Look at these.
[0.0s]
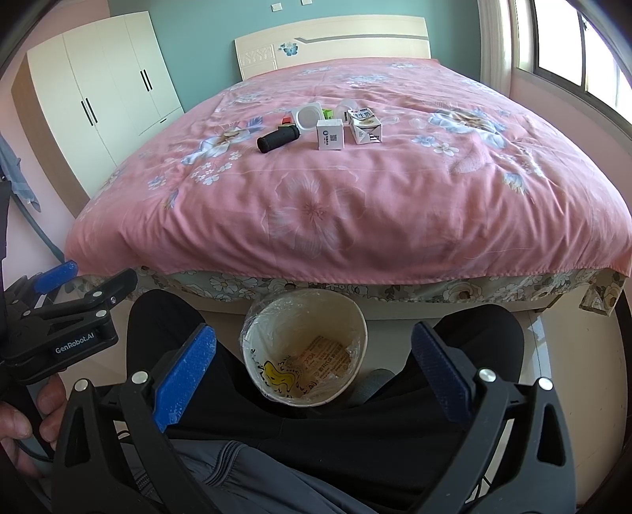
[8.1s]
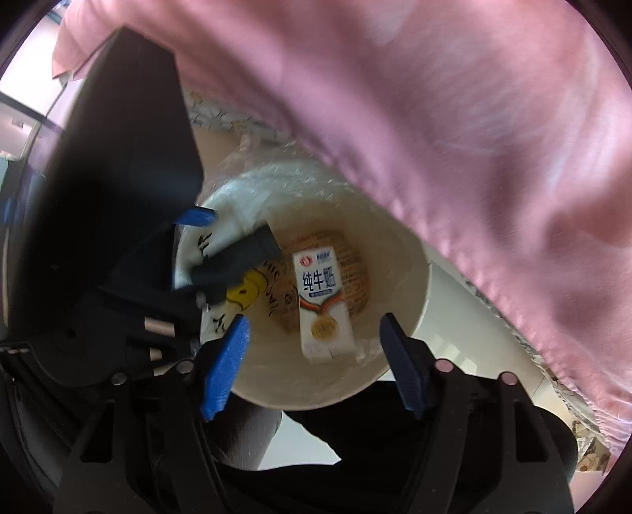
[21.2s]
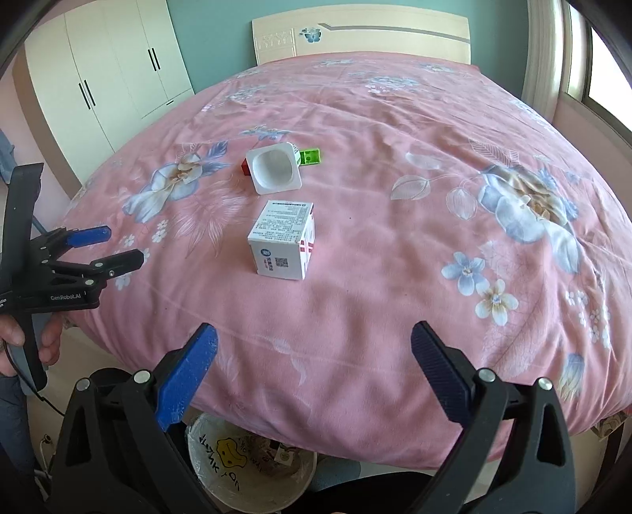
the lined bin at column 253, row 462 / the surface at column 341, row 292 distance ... 0.582 meters
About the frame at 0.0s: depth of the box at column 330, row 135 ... 0.354 meters
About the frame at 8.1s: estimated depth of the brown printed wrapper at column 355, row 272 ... 0.446 meters
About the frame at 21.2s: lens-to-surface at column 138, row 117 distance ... 1.431 meters
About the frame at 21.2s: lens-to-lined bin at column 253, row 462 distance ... 0.446 meters
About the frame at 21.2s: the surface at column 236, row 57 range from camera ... 1.610 meters
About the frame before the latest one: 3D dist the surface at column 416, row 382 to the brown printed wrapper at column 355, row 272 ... 0.379 meters
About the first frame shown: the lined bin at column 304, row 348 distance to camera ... 0.691 meters
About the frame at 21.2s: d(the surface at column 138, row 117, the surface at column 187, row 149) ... 1.883 meters
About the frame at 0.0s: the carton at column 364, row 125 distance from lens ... 0.366 meters
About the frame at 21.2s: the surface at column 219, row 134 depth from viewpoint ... 0.472 meters
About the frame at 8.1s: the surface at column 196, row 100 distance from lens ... 0.187 meters
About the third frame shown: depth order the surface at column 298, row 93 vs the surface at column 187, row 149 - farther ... the surface at column 298, row 93
